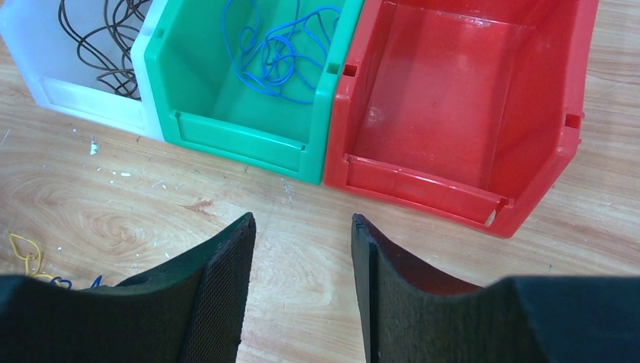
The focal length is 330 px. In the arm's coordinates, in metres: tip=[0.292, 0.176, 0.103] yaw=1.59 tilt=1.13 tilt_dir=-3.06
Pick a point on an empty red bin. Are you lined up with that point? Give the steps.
Empty red bin: at (423, 175)
Where the gripper would land if lowered vertically: (325, 238)
Offset right in the picture ≈ 0.063 m
Offset up in the picture ≈ 0.033 m
Picture right, in the arm's axes = (cos(yaw), sin(yaw)) = (cos(1.59), sin(1.59)) = (-0.019, 1.000)
Picture up, in the arm's axes = (-sin(yaw), cos(yaw)) = (-1.000, -0.019)
Move = offset right * picture right + offset up * picture up = 0.063 * (-0.019, 1.000) + 0.033 * (-1.000, -0.019) = (-0.034, 0.062) m
New position = tip + move = (0.292, 0.176) + (-0.034, 0.062) = (0.258, 0.238) m
Distance to move = sqrt((-0.034)^2 + 0.062^2) = 0.071 m
Lined up (within 0.02 m)? 0.071 >= 0.02, so no
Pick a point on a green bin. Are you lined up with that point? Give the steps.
Green bin: at (241, 134)
Where the gripper would land if lowered vertically: (325, 238)
Offset right in the picture ≈ -0.051 m
Offset up in the picture ≈ 0.064 m
Picture right, in the arm's axes = (cos(yaw), sin(yaw)) = (cos(1.59), sin(1.59)) = (-0.019, 1.000)
Picture up, in the arm's axes = (-sin(yaw), cos(yaw)) = (-1.000, -0.019)
Move = offset right * picture right + offset up * picture up = -0.051 * (-0.019, 1.000) + 0.064 * (-1.000, -0.019) = (-0.063, -0.052) m
New position = tip + move = (0.292, 0.176) + (-0.063, -0.052) = (0.229, 0.124) m
Distance to move = sqrt((-0.063)^2 + (-0.052)^2) = 0.082 m
Lined up (within 0.02 m)? 0.082 >= 0.02, so no
